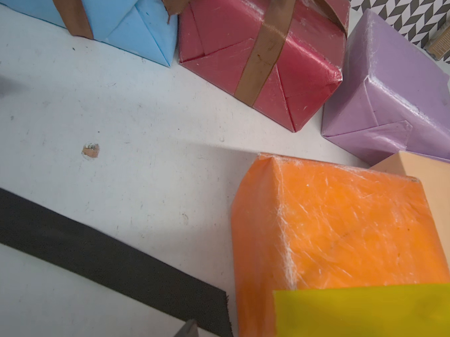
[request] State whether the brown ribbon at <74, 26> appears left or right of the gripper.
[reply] left
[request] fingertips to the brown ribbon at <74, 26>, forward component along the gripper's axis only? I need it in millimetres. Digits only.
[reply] 145
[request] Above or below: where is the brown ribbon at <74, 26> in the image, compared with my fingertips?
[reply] above
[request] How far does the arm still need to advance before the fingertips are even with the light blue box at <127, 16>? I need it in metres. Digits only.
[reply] 0.145
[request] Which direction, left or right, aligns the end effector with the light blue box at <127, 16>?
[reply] left
